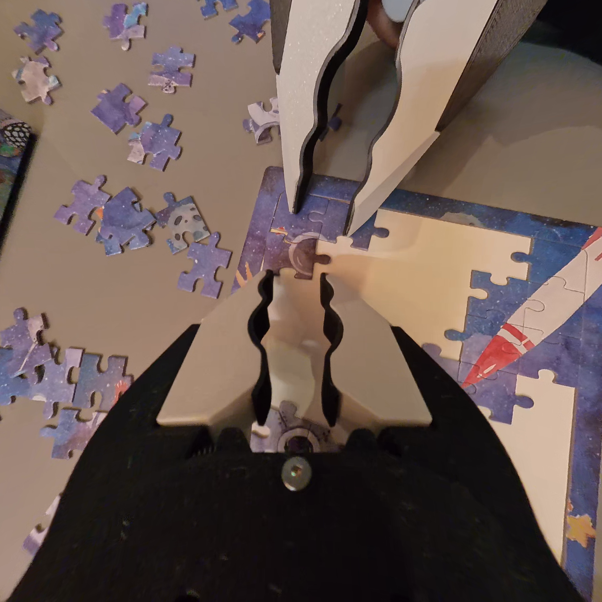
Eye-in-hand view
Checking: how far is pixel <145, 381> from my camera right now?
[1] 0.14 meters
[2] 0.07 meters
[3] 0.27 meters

2

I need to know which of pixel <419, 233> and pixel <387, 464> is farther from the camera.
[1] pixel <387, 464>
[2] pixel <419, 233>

2

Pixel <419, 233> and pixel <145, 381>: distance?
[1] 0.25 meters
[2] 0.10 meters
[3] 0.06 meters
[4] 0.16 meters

4

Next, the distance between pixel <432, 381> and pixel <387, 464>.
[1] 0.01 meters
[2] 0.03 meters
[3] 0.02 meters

2

